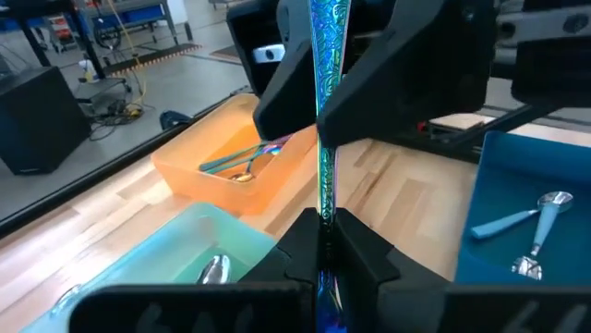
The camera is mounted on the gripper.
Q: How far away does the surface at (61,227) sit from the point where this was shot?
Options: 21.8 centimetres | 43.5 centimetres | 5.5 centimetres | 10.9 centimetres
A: 43.5 centimetres
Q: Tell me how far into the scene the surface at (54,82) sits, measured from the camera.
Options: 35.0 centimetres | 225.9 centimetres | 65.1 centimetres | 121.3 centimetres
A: 225.9 centimetres
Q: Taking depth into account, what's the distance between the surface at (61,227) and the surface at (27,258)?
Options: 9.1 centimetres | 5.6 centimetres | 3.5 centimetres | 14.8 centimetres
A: 5.6 centimetres
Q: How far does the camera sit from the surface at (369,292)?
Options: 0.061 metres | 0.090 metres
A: 0.061 metres
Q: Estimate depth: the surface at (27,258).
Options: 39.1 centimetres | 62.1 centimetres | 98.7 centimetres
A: 39.1 centimetres
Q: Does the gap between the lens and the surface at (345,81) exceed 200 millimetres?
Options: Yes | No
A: No
